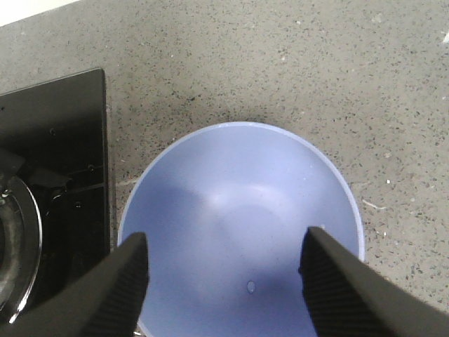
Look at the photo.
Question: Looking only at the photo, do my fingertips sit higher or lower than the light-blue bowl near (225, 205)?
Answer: lower

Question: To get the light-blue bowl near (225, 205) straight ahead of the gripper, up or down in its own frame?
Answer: down

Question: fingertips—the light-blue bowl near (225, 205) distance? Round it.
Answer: 17 cm

